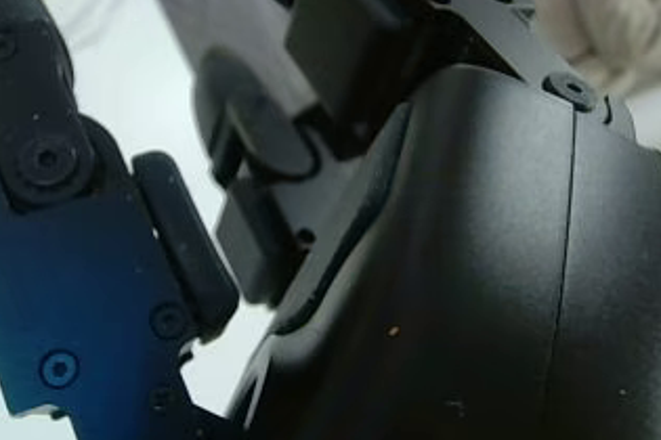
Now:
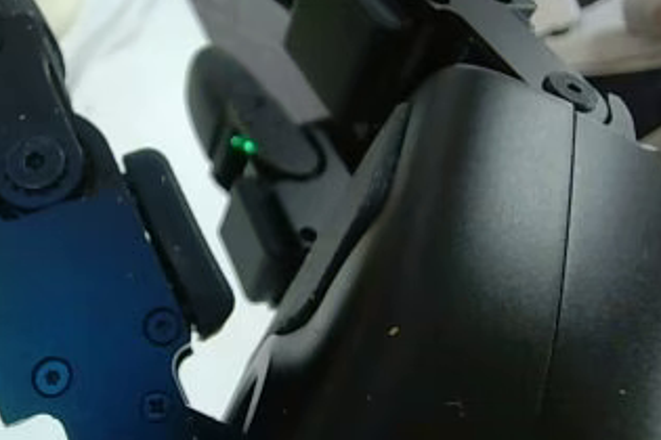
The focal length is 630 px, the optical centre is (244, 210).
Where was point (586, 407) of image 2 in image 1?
on the gripper
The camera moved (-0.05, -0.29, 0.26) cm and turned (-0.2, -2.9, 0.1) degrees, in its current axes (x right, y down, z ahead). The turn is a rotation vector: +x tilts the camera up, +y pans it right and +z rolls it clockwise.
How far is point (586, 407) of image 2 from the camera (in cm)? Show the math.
In image 1: it moves with the camera, so can't triangulate
Depth by eye ~ 5.7 cm
